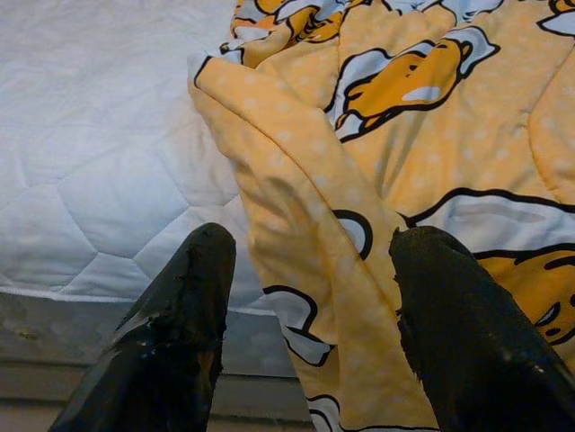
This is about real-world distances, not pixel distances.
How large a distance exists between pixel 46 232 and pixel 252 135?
25.0cm

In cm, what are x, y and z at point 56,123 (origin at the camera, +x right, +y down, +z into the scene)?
(-28.3, -11.1, 44.3)

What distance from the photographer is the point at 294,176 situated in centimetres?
25.6

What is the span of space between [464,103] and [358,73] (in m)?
0.110

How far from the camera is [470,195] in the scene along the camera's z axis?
0.955 feet

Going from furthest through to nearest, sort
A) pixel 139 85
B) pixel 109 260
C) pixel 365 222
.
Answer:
pixel 139 85, pixel 109 260, pixel 365 222

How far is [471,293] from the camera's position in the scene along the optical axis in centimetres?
6.8

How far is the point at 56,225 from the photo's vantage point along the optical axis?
0.366m

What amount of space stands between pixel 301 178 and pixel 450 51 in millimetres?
240

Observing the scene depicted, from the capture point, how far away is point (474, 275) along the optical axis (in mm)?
73

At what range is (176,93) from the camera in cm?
44.4

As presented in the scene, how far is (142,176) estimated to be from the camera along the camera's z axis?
366mm

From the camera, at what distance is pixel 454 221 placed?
0.290m

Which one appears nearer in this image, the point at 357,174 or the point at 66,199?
the point at 357,174

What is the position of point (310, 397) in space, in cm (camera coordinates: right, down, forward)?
(2.7, 21.2, 41.8)

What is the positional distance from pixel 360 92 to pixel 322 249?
187mm

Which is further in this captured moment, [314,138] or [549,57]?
[549,57]

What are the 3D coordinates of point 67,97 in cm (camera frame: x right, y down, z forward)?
(-29.4, -15.6, 48.4)

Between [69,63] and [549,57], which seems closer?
[549,57]

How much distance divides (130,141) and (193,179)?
10.0 centimetres

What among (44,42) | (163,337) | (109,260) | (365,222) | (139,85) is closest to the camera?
(163,337)

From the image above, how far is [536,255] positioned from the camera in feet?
0.921

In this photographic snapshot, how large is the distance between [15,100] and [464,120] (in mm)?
565
